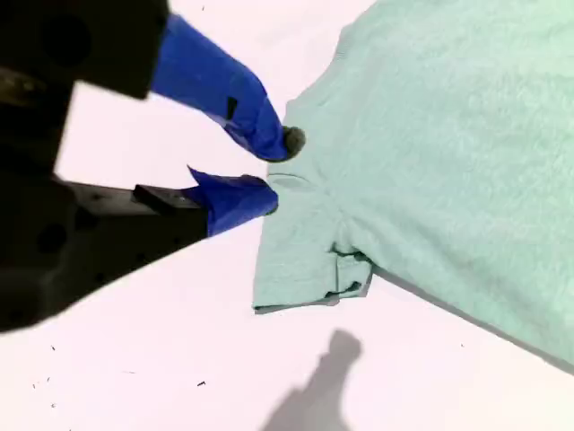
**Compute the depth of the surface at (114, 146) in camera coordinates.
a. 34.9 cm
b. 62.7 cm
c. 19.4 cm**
a

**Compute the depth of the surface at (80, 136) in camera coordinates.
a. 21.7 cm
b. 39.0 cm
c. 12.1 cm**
b

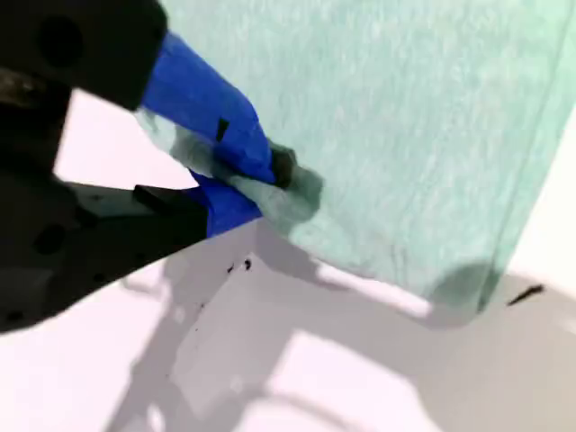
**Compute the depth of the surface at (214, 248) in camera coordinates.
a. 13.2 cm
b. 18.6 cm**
a

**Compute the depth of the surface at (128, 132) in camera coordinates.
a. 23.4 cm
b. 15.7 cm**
b

